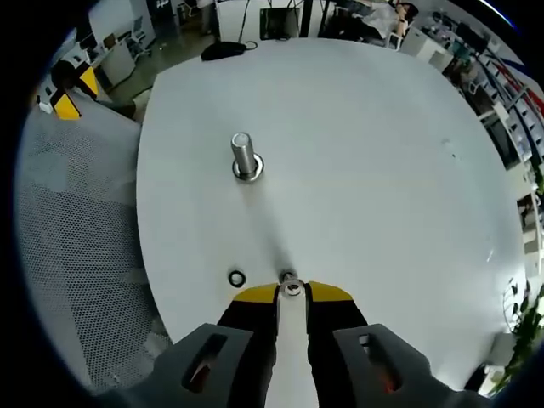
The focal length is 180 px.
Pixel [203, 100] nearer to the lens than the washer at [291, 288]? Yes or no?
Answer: No
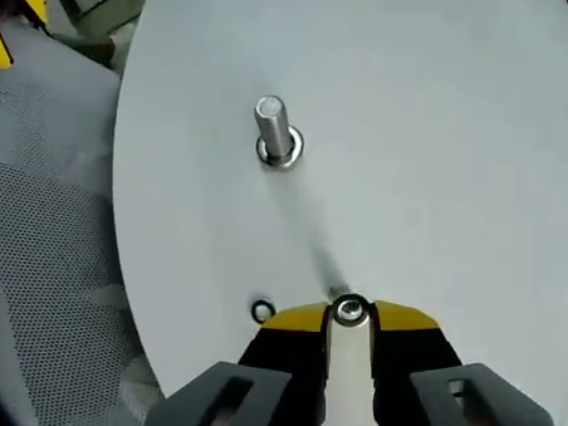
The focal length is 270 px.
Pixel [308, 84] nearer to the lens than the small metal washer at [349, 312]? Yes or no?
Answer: No
